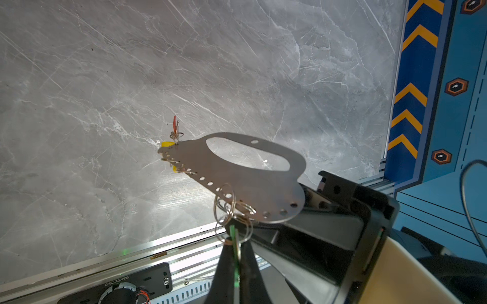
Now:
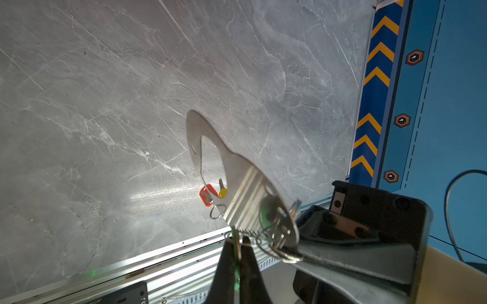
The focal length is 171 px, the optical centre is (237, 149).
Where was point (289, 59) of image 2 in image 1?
[302, 30]
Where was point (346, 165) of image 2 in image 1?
[382, 146]
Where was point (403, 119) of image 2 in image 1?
[458, 85]
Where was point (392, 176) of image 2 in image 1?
[443, 156]
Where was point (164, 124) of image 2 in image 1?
[172, 112]
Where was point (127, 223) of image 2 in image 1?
[146, 208]
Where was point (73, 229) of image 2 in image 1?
[100, 213]
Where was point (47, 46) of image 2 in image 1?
[59, 47]
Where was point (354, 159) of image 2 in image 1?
[391, 140]
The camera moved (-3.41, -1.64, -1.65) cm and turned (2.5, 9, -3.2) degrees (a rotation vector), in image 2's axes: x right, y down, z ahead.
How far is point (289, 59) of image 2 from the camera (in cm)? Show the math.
Same point in image 1: (302, 30)
Lens distortion: small, but non-square pixels can throw off triangulation
Depth ≈ 44.8 cm
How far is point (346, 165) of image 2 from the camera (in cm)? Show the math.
Same point in image 1: (382, 146)
Lens distortion: small
With the camera's turn undone = (382, 146) rotated by (-2.5, -9, 3.2) degrees = (341, 160)
Parallax in x = 341 - 346 = -5 px, too small to triangulate
Depth ≈ 68.1 cm
